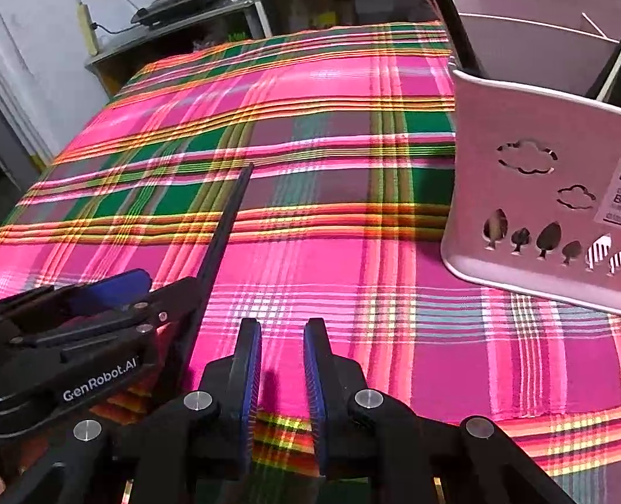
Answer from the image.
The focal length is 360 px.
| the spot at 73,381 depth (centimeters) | 9.5 |
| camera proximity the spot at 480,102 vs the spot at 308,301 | spot at 480,102 |
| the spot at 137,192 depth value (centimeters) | 29.5 |
